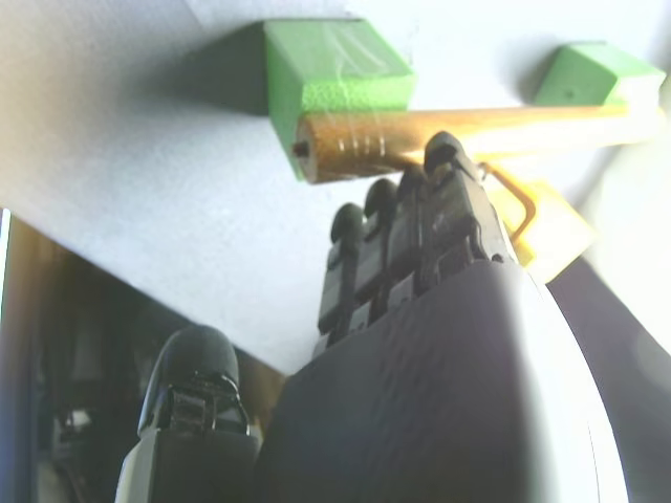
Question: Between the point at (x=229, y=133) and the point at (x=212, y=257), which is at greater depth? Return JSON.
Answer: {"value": "point at (x=212, y=257)"}

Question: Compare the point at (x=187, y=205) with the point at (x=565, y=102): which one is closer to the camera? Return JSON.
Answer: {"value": "point at (x=187, y=205)"}

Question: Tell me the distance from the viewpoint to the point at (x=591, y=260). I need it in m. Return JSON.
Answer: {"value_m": 0.610}

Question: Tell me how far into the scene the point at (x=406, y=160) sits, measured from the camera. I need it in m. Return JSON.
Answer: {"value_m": 0.163}

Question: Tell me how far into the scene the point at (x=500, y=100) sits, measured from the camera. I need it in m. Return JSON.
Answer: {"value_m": 0.305}

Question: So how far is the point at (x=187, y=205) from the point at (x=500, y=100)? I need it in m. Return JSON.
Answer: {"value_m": 0.276}

